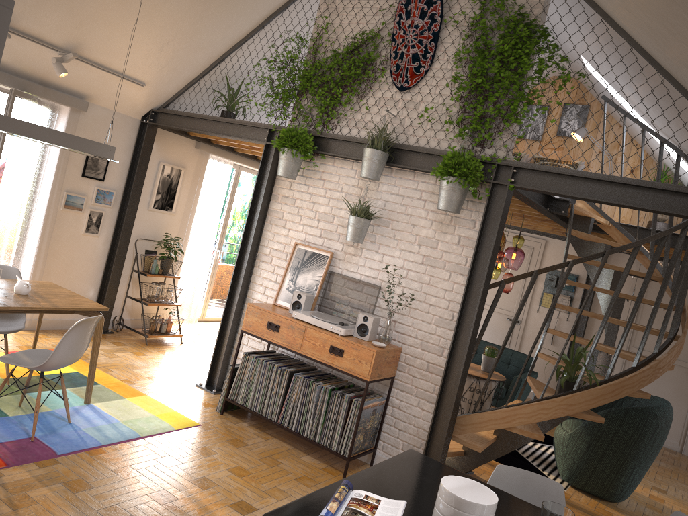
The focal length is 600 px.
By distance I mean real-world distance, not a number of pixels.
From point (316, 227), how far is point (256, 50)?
194 centimetres

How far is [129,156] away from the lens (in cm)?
654

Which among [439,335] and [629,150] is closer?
[439,335]

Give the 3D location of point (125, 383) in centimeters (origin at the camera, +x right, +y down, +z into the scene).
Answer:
(-187, 130, 510)

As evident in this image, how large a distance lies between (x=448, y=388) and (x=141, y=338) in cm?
383

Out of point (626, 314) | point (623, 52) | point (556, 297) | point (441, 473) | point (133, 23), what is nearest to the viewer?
point (441, 473)

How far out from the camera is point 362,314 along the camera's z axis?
4.60 metres

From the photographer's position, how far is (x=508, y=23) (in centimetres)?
456

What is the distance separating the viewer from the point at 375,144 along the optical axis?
474 cm

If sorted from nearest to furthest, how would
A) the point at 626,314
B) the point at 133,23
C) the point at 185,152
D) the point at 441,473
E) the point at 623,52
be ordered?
the point at 441,473
the point at 623,52
the point at 133,23
the point at 185,152
the point at 626,314

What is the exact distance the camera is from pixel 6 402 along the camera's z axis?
4132mm

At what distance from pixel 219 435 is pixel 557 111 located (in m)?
6.93

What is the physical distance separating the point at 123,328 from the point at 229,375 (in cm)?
253

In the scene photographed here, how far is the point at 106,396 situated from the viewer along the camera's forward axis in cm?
470

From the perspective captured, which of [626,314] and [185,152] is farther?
[626,314]

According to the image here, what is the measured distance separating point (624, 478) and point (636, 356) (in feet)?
4.50

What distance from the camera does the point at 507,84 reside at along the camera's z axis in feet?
14.3

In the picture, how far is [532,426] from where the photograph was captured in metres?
4.46

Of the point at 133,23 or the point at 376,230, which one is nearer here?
the point at 376,230

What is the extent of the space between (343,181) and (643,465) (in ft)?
11.6

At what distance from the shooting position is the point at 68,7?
4907mm

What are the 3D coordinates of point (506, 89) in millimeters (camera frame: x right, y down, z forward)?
(1208, -1065, 4432)

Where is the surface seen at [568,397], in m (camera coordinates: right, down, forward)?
(1.60, 1.17, 4.25)
